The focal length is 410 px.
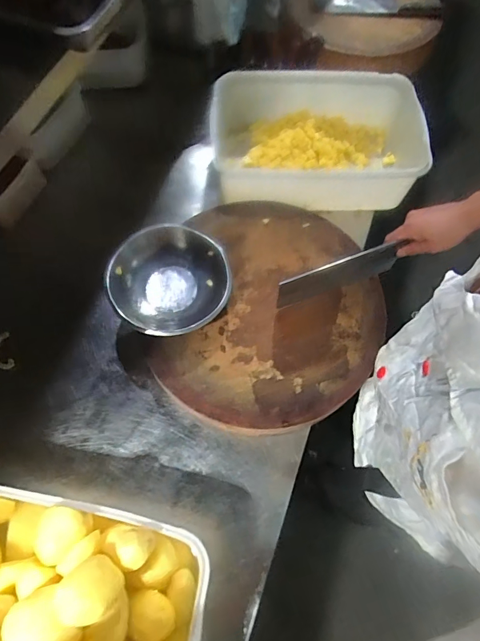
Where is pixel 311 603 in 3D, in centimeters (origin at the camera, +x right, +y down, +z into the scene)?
(23.9, 94.9, 137.7)

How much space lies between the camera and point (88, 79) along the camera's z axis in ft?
3.451

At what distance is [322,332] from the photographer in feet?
2.368

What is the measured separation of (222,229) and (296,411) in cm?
36.7

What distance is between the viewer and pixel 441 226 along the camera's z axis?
0.643 m

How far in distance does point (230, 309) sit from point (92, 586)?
0.445 metres

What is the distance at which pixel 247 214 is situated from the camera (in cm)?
80.6

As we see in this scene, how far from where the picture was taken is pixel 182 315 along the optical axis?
0.712m

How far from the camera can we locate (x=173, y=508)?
66.3 cm

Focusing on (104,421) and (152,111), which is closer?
(104,421)

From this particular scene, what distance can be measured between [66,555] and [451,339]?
499 millimetres

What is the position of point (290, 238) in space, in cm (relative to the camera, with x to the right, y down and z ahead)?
(9.8, -15.9, 79.4)

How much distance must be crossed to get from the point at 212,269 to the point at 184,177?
0.360 meters

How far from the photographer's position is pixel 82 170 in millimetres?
1106

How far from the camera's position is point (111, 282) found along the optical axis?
716mm

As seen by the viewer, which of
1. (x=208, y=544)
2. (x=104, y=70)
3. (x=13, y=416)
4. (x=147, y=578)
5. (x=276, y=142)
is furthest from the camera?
(x=104, y=70)

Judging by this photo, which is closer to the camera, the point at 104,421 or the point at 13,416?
the point at 104,421

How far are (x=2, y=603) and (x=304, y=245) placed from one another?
0.707 metres

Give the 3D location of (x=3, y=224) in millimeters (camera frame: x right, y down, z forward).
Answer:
(-535, -218, 926)

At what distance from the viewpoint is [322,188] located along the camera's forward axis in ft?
2.818

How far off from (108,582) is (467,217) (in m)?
0.698

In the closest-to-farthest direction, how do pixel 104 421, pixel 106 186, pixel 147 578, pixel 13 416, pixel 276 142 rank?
pixel 147 578 → pixel 104 421 → pixel 13 416 → pixel 276 142 → pixel 106 186

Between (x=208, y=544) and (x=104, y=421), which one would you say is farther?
(x=104, y=421)
